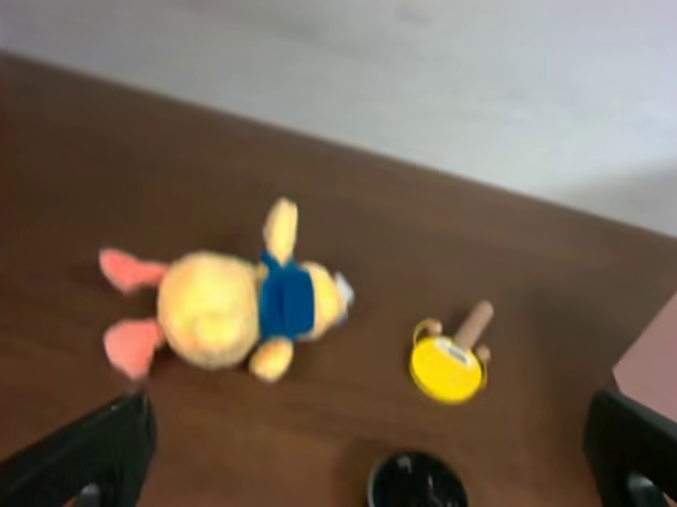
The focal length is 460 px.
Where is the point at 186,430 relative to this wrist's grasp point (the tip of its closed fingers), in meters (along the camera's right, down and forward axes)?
(-0.088, 0.062, 0.158)

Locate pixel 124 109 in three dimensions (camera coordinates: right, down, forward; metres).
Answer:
(-0.257, -0.175, 0.573)

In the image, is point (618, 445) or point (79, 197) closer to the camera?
point (618, 445)

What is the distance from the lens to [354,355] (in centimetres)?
31.7

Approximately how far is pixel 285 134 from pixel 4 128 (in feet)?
0.961

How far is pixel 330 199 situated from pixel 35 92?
0.377 m

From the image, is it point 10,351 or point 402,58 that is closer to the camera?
point 10,351

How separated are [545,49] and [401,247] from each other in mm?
295

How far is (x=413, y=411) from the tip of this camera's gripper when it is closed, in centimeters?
20.8

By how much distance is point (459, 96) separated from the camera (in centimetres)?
55.2

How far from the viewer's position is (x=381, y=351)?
0.324 m

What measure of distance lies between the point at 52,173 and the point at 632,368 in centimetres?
51.5

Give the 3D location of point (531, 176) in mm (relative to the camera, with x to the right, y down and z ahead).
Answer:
(254, -101, 585)

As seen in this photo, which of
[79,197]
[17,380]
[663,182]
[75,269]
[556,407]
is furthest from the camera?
[663,182]

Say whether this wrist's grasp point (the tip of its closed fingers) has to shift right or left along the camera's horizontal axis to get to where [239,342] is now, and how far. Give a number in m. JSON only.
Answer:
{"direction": "left", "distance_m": 0.062}

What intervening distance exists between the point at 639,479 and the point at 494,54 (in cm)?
53.5

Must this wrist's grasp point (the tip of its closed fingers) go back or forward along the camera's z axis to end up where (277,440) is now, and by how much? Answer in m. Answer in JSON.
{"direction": "forward", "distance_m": 0.163}

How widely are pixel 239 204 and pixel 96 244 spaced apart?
128mm

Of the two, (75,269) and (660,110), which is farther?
(660,110)

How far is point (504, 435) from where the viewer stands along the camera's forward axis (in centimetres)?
28.3

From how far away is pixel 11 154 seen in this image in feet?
1.456

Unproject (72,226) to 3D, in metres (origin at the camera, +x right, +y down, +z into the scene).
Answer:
(-0.208, -0.022, 0.375)

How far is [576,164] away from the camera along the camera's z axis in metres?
0.564

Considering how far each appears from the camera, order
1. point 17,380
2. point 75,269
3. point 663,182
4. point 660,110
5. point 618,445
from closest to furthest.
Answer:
point 618,445 < point 17,380 < point 75,269 < point 660,110 < point 663,182

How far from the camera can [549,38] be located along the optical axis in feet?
1.634

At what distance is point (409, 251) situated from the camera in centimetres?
43.6

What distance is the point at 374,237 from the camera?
0.443 meters
